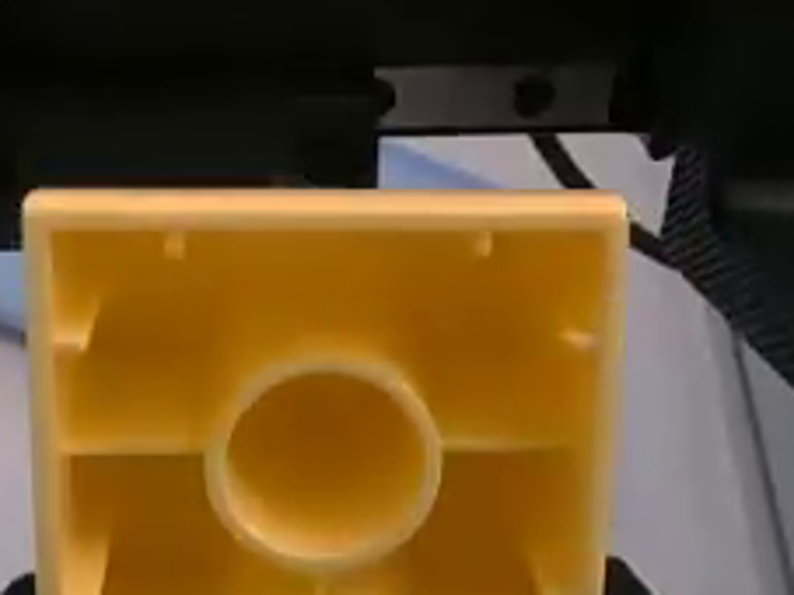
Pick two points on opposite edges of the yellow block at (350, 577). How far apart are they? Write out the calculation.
True size ≈ 3.2 cm
Edges: (40, 577), (603, 577)
Apparent size = 603 - 40 = 563 px
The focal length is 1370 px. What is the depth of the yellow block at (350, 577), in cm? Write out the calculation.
Depth = focal length × true size / apparent size = 1370 × 3.2 / 563 = 7.8 cm
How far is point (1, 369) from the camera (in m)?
0.53
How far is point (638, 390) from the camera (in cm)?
68.8
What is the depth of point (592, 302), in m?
0.08
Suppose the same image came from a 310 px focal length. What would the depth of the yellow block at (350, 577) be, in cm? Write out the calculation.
Depth = focal length × true size / apparent size = 310 × 3.2 / 563 = 1.8 cm
